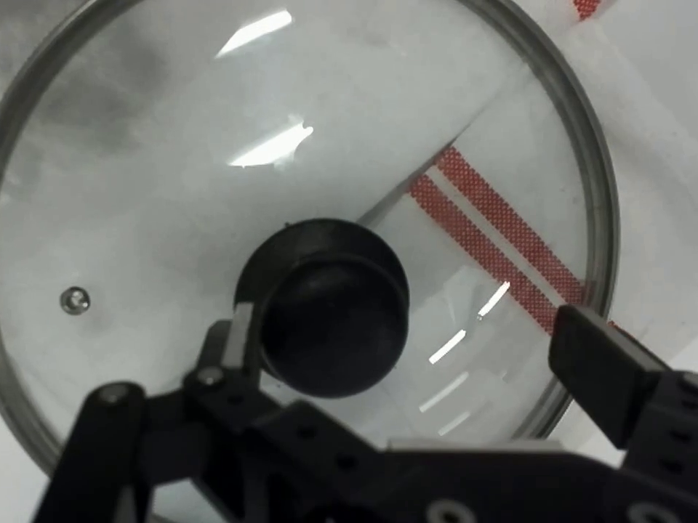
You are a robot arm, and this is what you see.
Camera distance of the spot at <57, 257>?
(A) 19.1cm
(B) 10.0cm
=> A
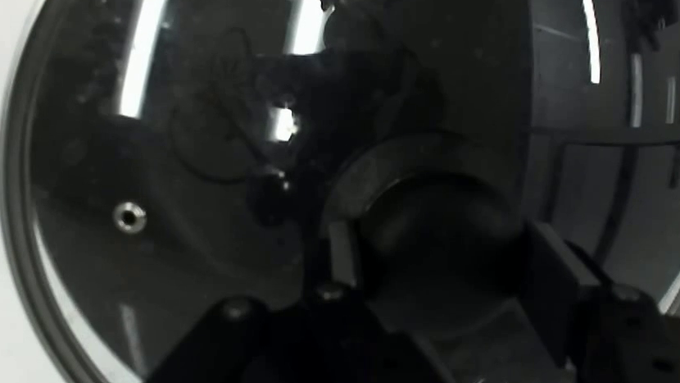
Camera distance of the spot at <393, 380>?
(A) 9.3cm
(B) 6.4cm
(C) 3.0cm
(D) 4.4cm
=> A
